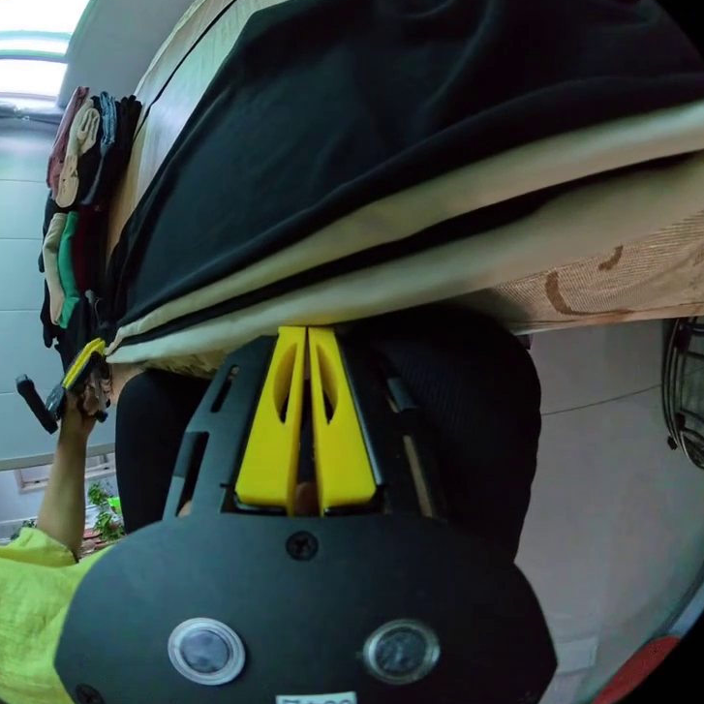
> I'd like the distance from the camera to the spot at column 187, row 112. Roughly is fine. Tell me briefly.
14 inches.
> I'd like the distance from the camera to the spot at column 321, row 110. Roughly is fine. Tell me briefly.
6 inches.
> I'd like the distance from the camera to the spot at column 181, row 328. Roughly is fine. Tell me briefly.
11 inches.
